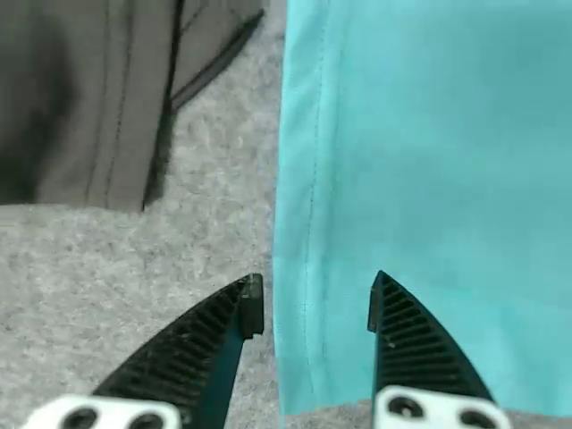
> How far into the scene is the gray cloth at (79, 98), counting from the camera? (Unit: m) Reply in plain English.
Depth: 0.118 metres.
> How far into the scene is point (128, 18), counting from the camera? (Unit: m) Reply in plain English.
Depth: 0.108 metres.
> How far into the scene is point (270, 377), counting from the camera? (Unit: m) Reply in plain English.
Depth: 0.169 metres.
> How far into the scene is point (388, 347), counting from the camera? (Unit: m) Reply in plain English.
Depth: 0.093 metres.
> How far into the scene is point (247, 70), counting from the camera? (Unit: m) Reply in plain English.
Depth: 0.125 metres.
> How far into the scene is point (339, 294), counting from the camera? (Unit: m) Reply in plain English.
Depth: 0.151 metres.
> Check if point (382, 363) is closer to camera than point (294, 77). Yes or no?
Yes.
